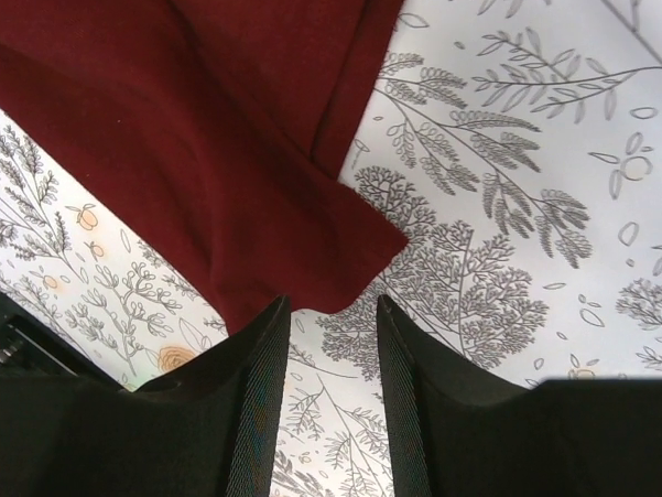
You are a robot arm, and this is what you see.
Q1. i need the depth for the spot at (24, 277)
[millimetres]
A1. 266 millimeters

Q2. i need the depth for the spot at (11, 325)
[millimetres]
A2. 299 millimeters

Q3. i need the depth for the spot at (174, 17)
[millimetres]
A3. 152 millimeters

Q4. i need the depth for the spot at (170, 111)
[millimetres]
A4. 161 millimeters

